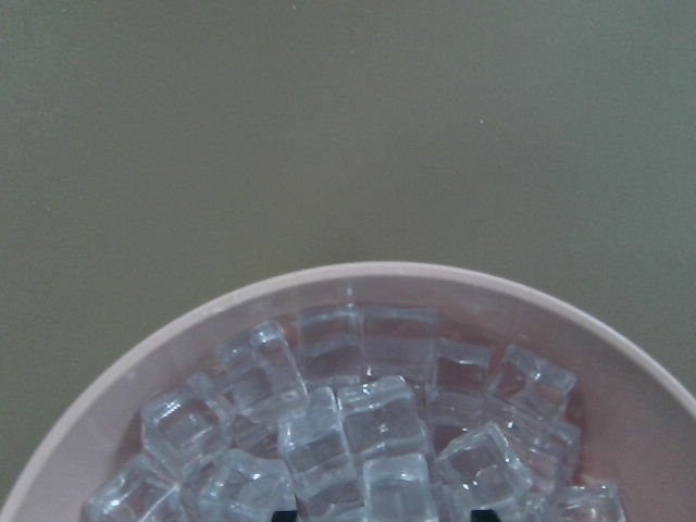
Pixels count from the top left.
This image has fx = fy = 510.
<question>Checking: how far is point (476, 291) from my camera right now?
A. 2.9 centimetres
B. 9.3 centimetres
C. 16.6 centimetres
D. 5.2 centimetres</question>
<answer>C</answer>
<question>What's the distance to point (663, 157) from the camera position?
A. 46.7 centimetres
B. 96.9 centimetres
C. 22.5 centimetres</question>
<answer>C</answer>
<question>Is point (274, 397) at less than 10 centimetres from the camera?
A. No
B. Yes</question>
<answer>A</answer>
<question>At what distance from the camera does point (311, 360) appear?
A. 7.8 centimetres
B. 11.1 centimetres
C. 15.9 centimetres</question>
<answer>C</answer>
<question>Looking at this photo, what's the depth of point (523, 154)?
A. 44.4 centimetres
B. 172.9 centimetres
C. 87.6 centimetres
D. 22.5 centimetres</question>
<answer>D</answer>
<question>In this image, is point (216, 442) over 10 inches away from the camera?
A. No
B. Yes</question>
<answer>A</answer>
